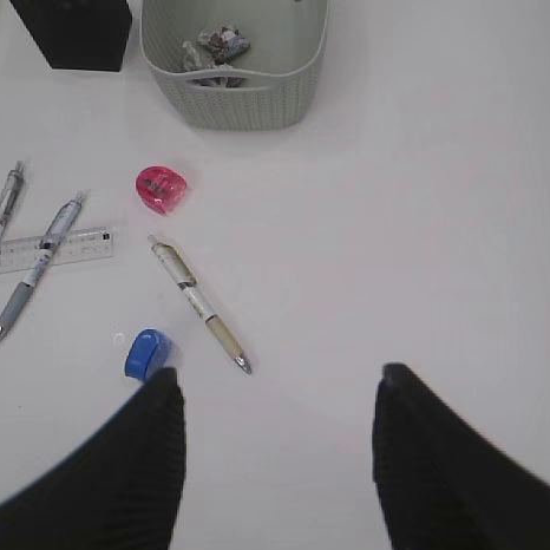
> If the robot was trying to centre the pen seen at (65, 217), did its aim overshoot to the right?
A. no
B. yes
B
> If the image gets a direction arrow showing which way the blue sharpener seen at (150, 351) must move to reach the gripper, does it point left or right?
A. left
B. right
B
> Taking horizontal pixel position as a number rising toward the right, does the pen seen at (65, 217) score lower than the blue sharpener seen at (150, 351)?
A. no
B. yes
B
